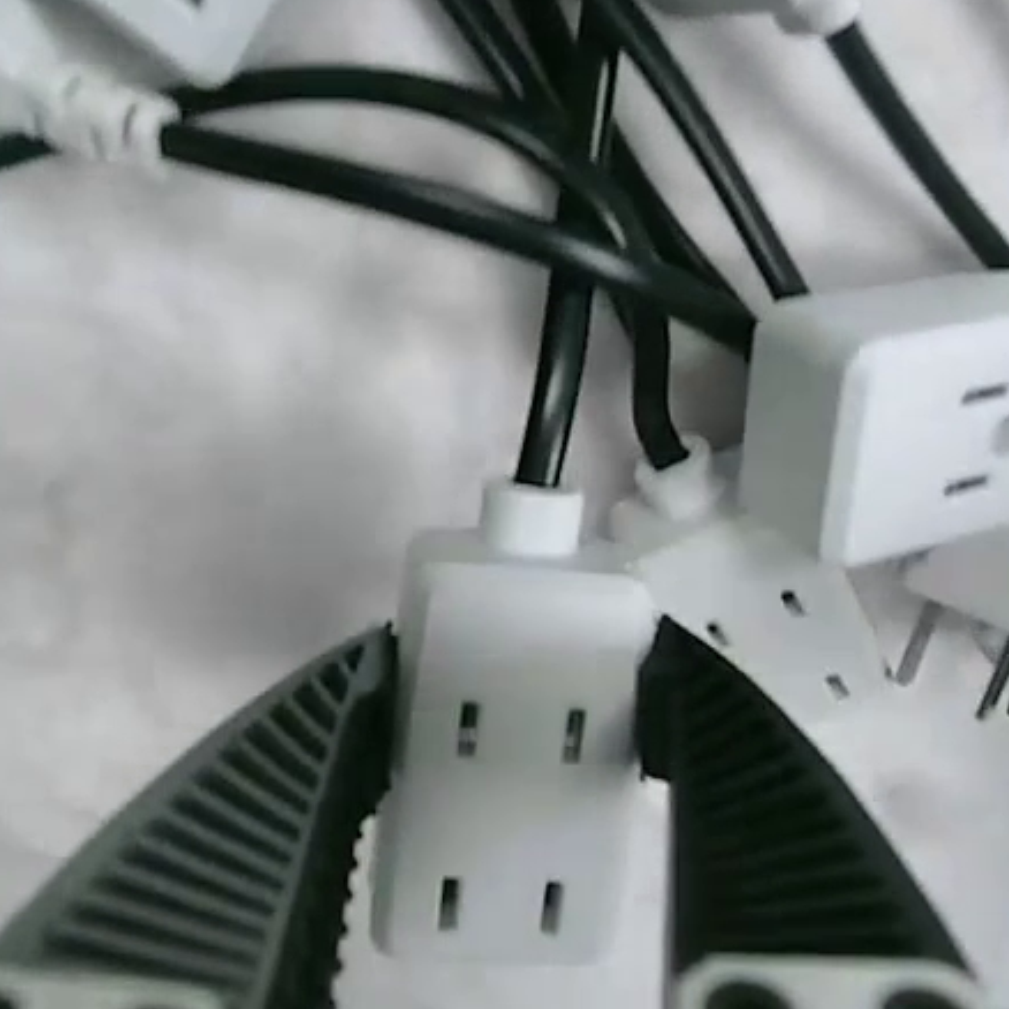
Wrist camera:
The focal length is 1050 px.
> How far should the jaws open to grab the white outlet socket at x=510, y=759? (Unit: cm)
2.7
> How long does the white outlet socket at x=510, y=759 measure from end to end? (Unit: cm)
5.7
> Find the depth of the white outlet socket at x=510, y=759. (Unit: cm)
12.1
